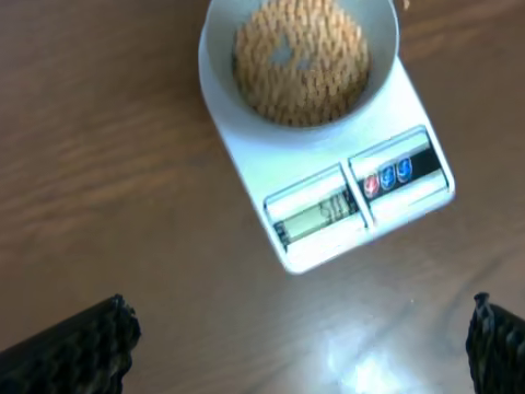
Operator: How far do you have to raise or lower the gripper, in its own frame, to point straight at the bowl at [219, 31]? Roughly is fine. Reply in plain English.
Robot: Seen from the wrist camera, the bowl at [219, 31] sits off the gripper axis vertically, at 7 cm up.
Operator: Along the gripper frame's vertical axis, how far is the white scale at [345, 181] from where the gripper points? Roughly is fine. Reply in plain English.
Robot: The up/down offset of the white scale at [345, 181] from the tool axis, in the tool frame, is 4 cm down.
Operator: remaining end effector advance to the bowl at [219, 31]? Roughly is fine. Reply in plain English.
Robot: The fingertips would come level with the bowl at [219, 31] after a forward move of 18 cm.
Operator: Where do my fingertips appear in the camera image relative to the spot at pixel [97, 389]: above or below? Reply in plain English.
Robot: The fingertips appear above the spot at pixel [97, 389] in the camera image.
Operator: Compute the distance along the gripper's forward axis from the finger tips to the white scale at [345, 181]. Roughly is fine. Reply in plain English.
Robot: Along the gripper's pointing direction, the white scale at [345, 181] lies ahead of the fingertips by 18 cm.
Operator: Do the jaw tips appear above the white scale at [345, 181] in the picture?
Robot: No.
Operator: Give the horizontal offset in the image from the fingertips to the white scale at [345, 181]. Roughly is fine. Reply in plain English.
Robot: With respect to the gripper tips, the lateral displacement of the white scale at [345, 181] is 3 cm to the right.
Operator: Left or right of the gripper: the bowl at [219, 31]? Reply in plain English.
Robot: The side of the gripper that the bowl at [219, 31] is on is the left.
